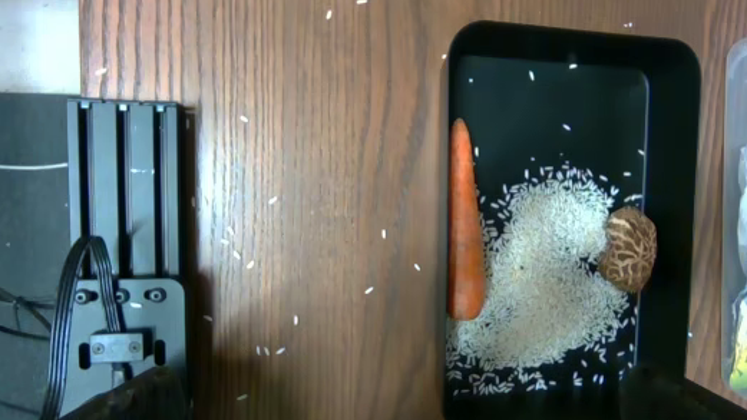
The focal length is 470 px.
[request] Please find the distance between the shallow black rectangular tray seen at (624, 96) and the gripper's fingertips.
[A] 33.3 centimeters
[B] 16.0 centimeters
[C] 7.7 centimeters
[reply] A
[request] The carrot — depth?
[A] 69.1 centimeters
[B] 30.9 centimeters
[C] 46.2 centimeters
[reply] B
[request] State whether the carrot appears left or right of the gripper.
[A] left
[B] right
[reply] B
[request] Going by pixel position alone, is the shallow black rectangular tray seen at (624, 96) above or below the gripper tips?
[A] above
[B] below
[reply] A
